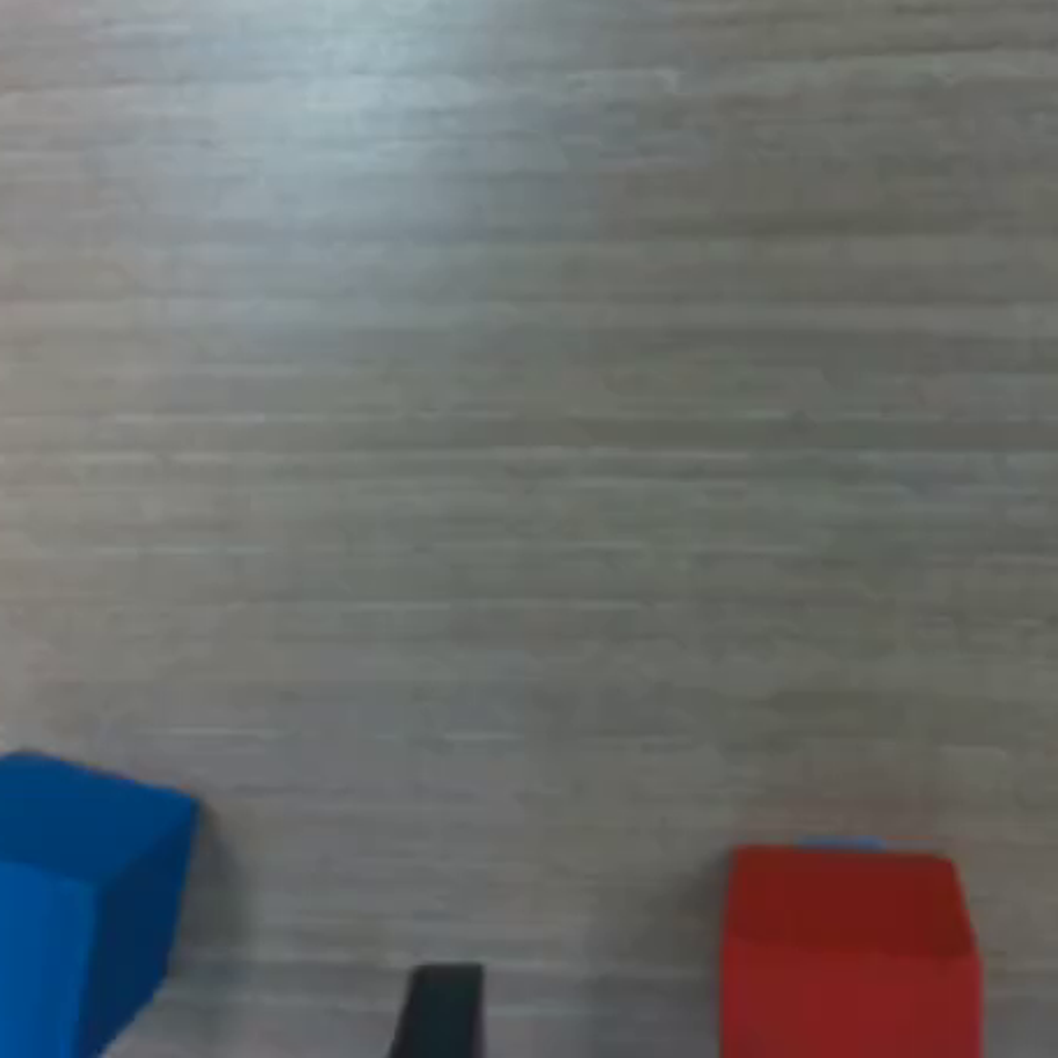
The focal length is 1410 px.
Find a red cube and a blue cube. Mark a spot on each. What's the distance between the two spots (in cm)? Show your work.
Red cube: at (848, 947), depth ~ 14.1 cm
Blue cube: at (29, 885), depth ~ 15.0 cm
Gap across the image ~ 8.4 cm
Depth gap = 15.0 - 14.1 = 0.9 cm
Total distance = sqrt(gap across the image**2 + depth gap**2) = sqrt(8.4**2 + 0.9**2) = 8.4 cm
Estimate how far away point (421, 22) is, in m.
0.158
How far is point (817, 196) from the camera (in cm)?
15.5
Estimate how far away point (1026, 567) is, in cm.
15.8
